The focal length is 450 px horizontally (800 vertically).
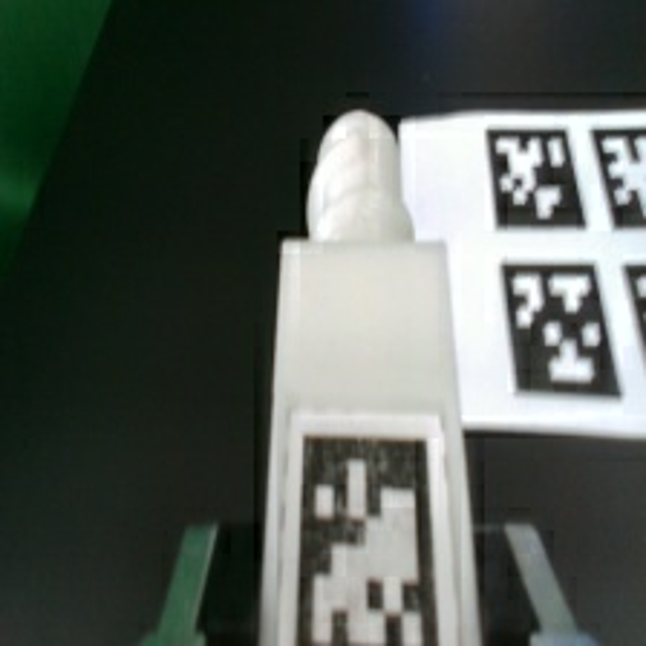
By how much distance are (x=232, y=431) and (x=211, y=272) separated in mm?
63

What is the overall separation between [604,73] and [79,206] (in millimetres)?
339

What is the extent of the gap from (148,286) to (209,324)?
0.043m

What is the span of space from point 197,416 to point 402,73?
18.8 cm

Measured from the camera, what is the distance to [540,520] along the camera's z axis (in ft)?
0.633

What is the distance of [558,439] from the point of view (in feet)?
0.673

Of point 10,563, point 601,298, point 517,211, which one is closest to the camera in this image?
point 10,563

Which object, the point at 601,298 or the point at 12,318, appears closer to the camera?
the point at 601,298

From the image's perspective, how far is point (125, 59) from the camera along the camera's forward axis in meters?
0.351

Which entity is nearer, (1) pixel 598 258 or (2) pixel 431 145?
(1) pixel 598 258

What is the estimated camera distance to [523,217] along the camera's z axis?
25.4 cm

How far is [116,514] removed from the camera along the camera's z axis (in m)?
0.212

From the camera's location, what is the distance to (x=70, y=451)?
227 millimetres

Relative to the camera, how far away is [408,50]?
32.1 cm

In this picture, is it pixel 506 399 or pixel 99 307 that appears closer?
pixel 506 399

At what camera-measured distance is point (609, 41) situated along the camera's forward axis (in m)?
0.304

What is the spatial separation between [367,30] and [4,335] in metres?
0.258

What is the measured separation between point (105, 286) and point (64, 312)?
2.3cm

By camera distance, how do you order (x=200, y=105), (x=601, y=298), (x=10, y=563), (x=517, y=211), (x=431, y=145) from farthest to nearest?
1. (x=200, y=105)
2. (x=431, y=145)
3. (x=517, y=211)
4. (x=601, y=298)
5. (x=10, y=563)

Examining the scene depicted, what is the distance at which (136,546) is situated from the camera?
20.5 cm

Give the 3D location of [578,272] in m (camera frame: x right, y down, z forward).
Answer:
(0.130, -0.013, 0.237)

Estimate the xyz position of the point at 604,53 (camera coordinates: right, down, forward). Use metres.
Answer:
(0.182, -0.098, 0.300)

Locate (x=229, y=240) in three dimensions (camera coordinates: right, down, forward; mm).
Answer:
(-58, -26, 270)
